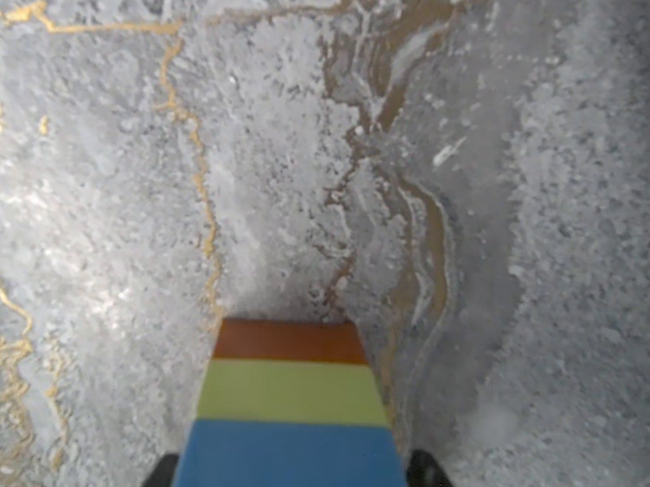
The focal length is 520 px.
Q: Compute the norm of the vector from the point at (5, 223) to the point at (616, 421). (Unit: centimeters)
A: 15.1 cm.
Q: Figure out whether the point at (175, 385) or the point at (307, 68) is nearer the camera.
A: The point at (307, 68).
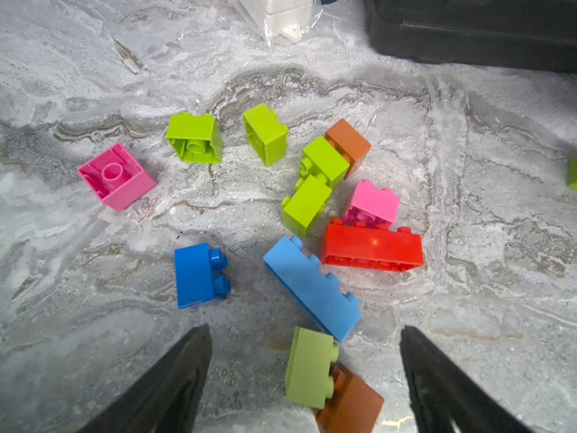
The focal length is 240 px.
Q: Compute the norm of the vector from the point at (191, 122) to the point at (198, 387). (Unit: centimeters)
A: 15.5 cm.
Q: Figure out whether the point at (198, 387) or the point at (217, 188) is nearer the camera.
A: The point at (198, 387).
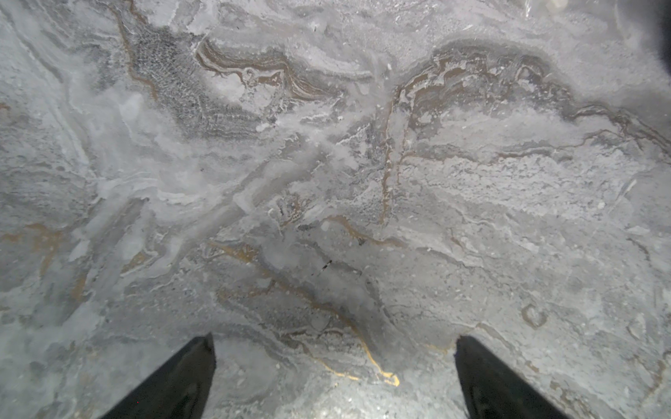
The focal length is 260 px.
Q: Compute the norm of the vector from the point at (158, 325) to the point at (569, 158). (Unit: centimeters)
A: 24.8 cm.
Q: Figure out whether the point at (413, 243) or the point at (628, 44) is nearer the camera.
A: The point at (413, 243).
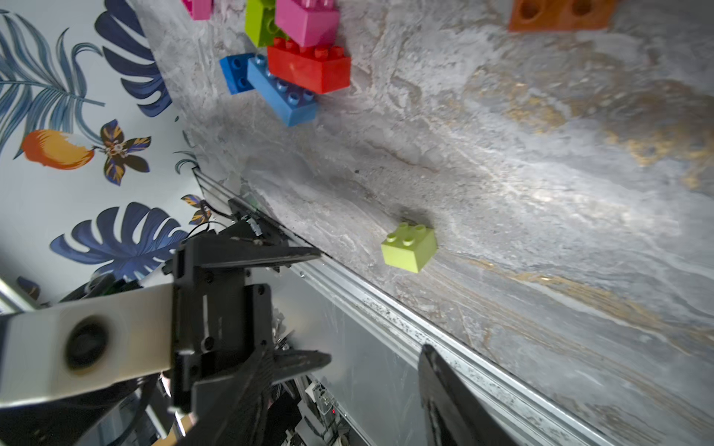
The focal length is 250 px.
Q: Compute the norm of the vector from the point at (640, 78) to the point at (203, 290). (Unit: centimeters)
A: 24.3 cm.
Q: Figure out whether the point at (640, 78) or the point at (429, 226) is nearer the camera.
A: The point at (640, 78).
